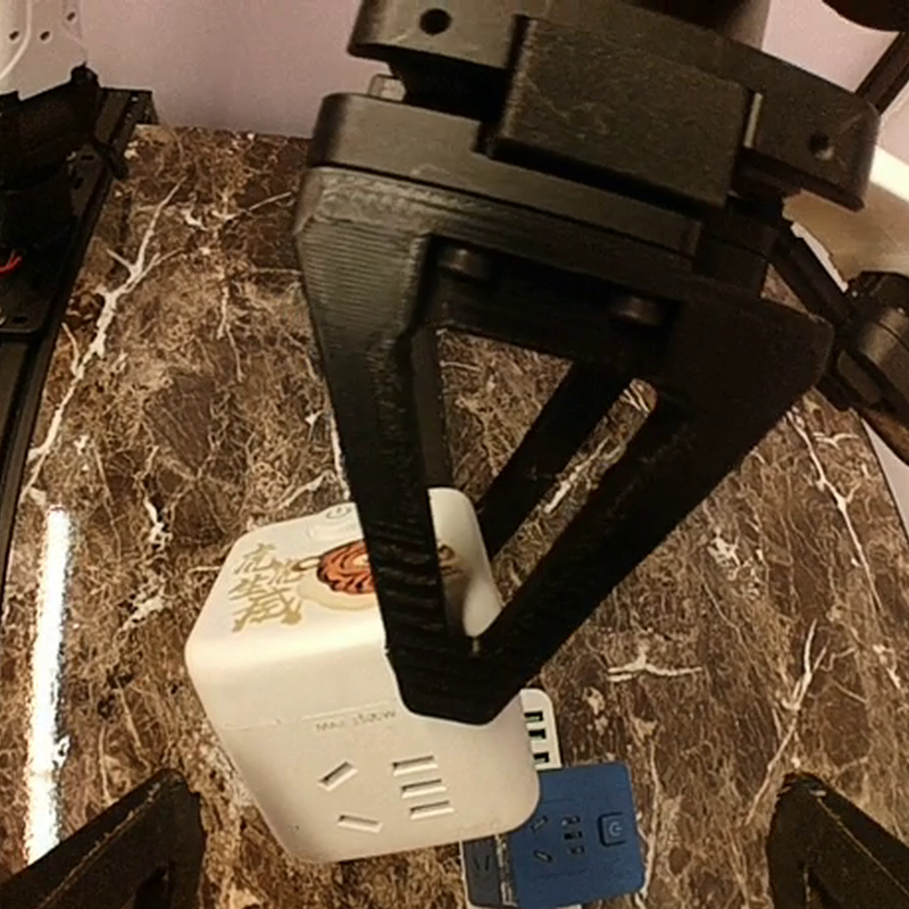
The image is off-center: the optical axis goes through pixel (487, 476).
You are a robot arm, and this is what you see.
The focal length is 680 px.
Provide the 3D position vector of the blue cube plug in the camera's frame, axes x right, y up, z backward, in mm.
Answer:
(37, -151, -244)
In mm, what is the displacement from the camera's optical center to the white cube adapter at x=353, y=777? Use the axes x right, y up, z backward.
Answer:
(-24, -55, -115)
Give the coordinates of the white power strip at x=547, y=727 relative to where the fingertips meet when the gripper is closed, in mm, camera axes x right, y up, z backward.
Answer:
(31, -76, -236)
